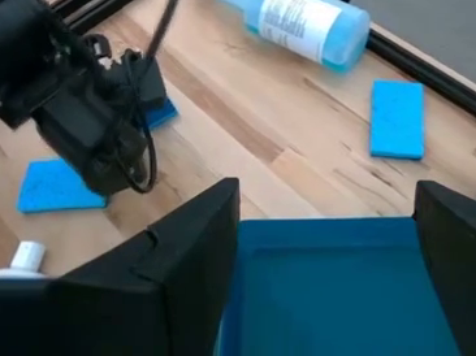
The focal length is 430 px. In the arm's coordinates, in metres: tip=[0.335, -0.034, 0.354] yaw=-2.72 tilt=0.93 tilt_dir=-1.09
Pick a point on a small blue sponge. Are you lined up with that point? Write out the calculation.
Small blue sponge: at (397, 117)
Where the gripper would land if lowered straight down: (330, 342)
Gap right in the image: about 0.096 m
Gap up in the image: about 0.248 m
Image right, in the arm's axes = (cos(yaw), sin(yaw)) = (cos(-2.72), sin(-2.72)) = (-0.912, -0.409)
Image up, in the arm's axes = (-sin(yaw), cos(yaw)) = (0.409, -0.912)
Move = gap right * image right + gap up * image up = 0.096 * (-0.912, -0.409) + 0.248 * (0.409, -0.912) = (0.014, -0.265) m
New position = tip + move = (0.335, -0.034) + (0.014, -0.265) = (0.349, -0.299) m
Distance to move = sqrt(0.014^2 + (-0.265)^2) = 0.265 m
Lined up (within 0.02 m)? 0.265 >= 0.02, so no
